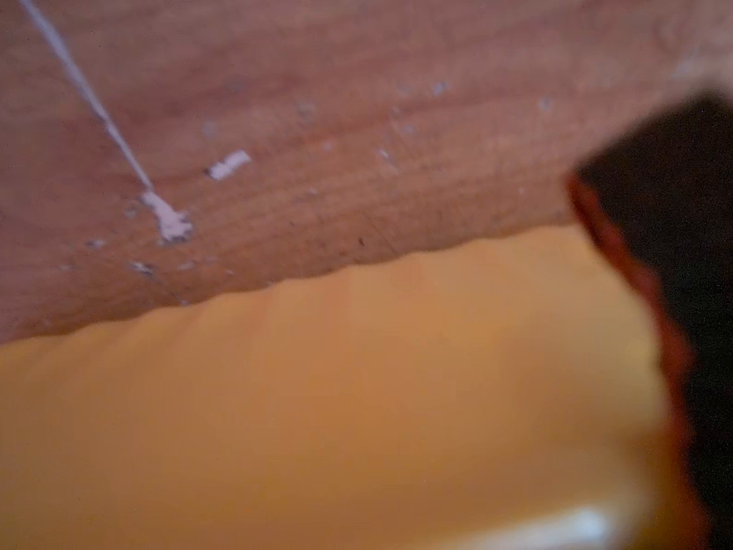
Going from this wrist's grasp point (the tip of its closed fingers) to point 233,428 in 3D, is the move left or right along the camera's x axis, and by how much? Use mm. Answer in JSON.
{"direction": "left", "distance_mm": 25}

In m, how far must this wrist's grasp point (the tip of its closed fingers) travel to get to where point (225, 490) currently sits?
0.06

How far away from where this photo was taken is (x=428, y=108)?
69 mm

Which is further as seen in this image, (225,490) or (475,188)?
(475,188)

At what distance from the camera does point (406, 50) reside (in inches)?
2.51

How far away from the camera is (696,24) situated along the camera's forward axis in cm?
6.6

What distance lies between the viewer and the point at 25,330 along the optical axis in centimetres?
8.3

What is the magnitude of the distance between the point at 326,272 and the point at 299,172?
2.5cm

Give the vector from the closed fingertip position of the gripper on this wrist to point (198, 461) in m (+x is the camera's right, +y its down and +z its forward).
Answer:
(-0.030, -0.019, -0.044)

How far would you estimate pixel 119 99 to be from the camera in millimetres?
63

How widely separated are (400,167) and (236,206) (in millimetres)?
41

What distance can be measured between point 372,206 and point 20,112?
0.07 m

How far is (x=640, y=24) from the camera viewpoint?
66 mm

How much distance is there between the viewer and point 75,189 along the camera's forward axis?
2.73 inches

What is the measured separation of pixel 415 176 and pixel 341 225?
0.02 metres

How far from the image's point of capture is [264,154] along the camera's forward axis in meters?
0.07

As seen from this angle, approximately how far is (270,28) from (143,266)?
6.0 cm

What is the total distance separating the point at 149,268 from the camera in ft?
0.26

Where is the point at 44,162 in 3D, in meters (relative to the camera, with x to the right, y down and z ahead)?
(-0.069, -0.023, 0.066)

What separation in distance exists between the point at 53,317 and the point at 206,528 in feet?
0.24

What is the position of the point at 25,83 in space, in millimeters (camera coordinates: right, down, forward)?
(-67, -35, 60)

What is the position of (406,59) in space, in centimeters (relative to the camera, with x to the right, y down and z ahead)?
(0.8, -4.3, 6.4)
